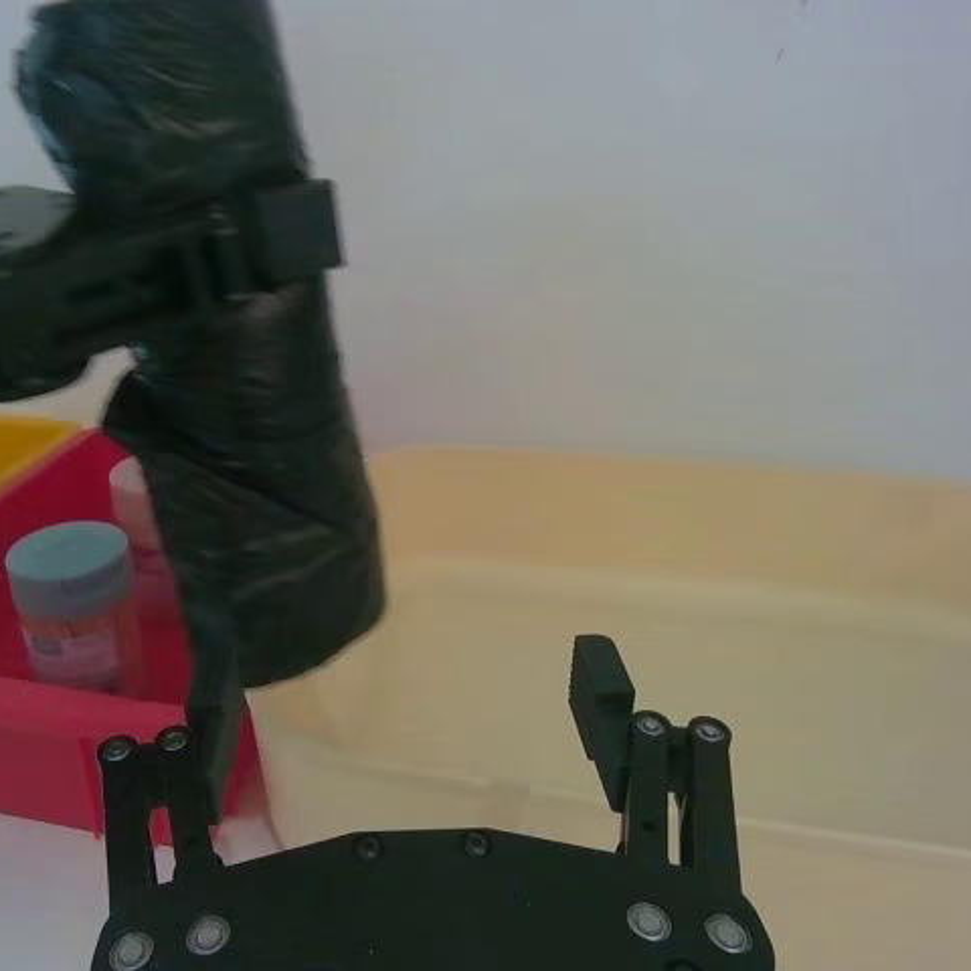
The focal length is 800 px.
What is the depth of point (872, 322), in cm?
43.0
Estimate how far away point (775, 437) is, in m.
0.470
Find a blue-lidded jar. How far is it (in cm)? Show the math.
Location: (71, 595)
Endpoints: (17, 609), (132, 604)
Size in pixels = sqrt((132 - 17)**2 + (609 - 604)**2) = 115 px
Actual size ~ 4.5 cm
Distance from the camera = focal length * actual size / size in pixels = 800 * 4.5 / 115 = 31.3 cm
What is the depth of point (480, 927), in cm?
10.0
